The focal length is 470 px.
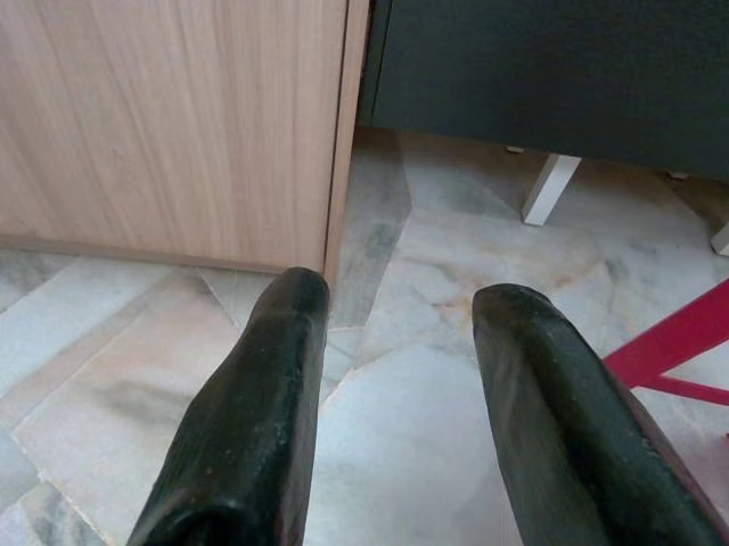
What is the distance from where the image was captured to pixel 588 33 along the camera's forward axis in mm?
520

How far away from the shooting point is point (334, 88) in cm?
41.6

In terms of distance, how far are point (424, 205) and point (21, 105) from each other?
61.4 centimetres

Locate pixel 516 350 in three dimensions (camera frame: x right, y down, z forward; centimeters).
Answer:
(2.5, 1.3, 7.6)

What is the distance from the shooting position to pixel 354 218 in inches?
32.44

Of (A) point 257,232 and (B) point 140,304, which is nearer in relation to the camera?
(A) point 257,232

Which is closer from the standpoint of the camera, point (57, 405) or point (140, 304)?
point (57, 405)

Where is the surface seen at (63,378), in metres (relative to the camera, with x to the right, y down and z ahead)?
(-0.379, 0.134, 0.579)

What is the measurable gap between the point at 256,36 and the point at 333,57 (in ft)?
0.212

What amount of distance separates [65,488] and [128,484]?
0.206 ft

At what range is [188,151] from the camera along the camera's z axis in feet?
1.564

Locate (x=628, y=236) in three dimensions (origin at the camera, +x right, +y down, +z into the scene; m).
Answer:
(0.509, -0.068, 0.897)

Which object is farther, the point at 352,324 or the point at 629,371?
the point at 352,324

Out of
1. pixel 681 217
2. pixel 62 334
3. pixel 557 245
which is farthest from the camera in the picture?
pixel 681 217

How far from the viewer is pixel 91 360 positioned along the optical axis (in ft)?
1.963

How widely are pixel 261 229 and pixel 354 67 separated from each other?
9.22 inches

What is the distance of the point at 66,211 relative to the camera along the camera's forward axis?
21.78 inches

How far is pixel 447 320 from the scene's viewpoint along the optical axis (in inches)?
28.07

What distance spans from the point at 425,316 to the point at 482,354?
2.030 ft

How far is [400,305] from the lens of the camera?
71.9 cm

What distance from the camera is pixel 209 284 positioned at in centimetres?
69.1

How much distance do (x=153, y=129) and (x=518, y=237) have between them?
63.5 centimetres

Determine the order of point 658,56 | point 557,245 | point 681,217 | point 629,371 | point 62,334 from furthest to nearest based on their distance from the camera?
point 681,217
point 557,245
point 62,334
point 658,56
point 629,371
